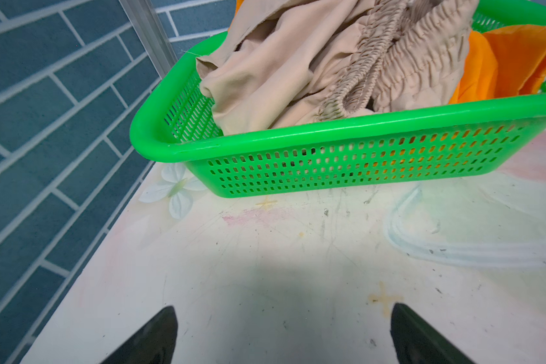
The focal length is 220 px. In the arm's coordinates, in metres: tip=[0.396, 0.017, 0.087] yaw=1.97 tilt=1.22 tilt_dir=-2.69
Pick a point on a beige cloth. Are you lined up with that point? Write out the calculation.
Beige cloth: pixel (317, 59)
Spot straight below the gripper: (296, 348)
Error right in the image ~ 0.039 m
Error up in the image ~ 0.198 m
Image right, in the arm's axes = (cos(yaw), sin(yaw)) = (cos(1.97), sin(1.97)) = (-0.389, 0.921)
Image up, in the arm's axes = (-sin(yaw), cos(yaw)) = (-0.921, -0.389)
Move = error right * image right + error up * image up = 0.039 * (-0.389, 0.921) + 0.198 * (-0.921, -0.389) = (-0.198, -0.041) m
Goal = tip + move = (0.396, 0.017) + (-0.198, -0.041) = (0.198, -0.024) m
Length of the move = sqrt((-0.198)**2 + (-0.041)**2) = 0.202 m
Lined up (within 0.02 m)? 0.202 >= 0.02, so no
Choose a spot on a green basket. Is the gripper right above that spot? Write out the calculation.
Green basket: pixel (453, 140)
Spot straight below the gripper: (296, 348)
Error right in the image ~ 0.136 m
Error up in the image ~ 0.114 m
Image right, in the arm's axes = (cos(yaw), sin(yaw)) = (cos(1.97), sin(1.97)) = (-0.389, 0.921)
Image up, in the arm's axes = (-sin(yaw), cos(yaw)) = (-0.921, -0.389)
Move = error right * image right + error up * image up = 0.136 * (-0.389, 0.921) + 0.114 * (-0.921, -0.389) = (-0.158, 0.081) m
Goal = tip + move = (0.396, 0.017) + (-0.158, 0.081) = (0.238, 0.098) m
Length of the move = sqrt((-0.158)**2 + 0.081**2) = 0.178 m
Lined up (within 0.02 m)? 0.178 >= 0.02, so no
